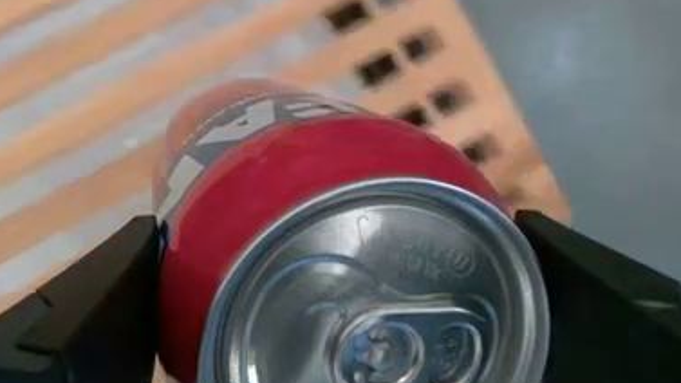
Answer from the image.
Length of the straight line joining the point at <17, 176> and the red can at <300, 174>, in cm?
about 18.3 cm
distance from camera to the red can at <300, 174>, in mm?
about 85 mm
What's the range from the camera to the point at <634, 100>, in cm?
about 137.1 cm
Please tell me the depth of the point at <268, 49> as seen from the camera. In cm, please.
about 24.7 cm
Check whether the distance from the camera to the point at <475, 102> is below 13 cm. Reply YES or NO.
NO
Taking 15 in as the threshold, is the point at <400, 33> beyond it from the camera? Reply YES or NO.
NO
